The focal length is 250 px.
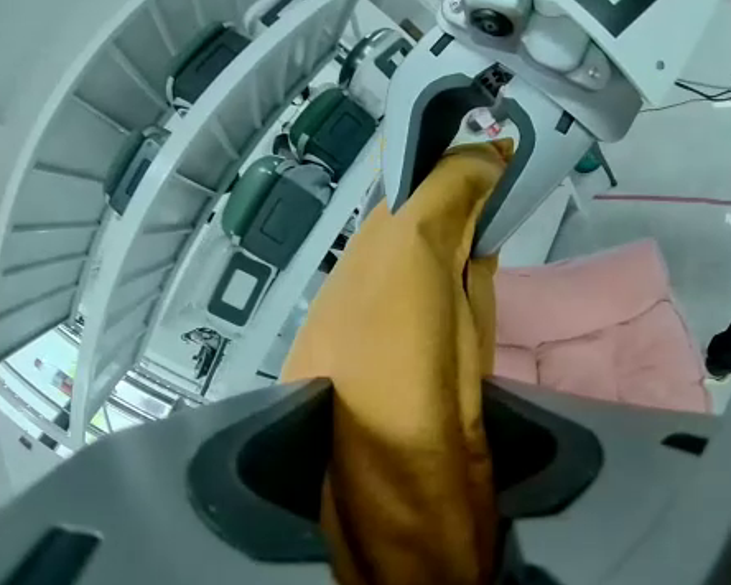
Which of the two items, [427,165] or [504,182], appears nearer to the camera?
[504,182]

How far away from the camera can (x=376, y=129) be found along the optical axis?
0.792 metres

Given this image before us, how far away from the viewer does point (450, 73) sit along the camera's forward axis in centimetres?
9.1

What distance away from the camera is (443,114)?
12.4 cm

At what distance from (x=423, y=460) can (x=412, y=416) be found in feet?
0.066

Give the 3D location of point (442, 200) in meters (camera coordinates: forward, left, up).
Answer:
(0.132, -0.044, 0.053)

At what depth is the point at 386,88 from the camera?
69.1 cm

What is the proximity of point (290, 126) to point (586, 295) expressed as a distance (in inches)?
39.57

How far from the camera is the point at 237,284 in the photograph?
0.802 meters

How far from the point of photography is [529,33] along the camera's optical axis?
0.058 metres

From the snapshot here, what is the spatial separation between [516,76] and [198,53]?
2.830 feet

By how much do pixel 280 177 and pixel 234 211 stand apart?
0.169 metres

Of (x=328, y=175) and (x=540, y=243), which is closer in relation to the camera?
(x=328, y=175)

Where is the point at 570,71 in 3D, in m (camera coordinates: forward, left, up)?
(0.058, -0.086, 0.091)

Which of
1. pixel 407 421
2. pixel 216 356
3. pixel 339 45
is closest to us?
pixel 407 421

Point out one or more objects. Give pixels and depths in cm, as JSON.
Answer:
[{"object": "yellow fabric", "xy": [412, 369], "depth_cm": 10.0}, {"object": "pink seat", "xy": [585, 330], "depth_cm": 45.5}]

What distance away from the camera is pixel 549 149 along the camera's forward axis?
8.7cm

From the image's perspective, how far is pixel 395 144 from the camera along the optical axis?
12.8cm
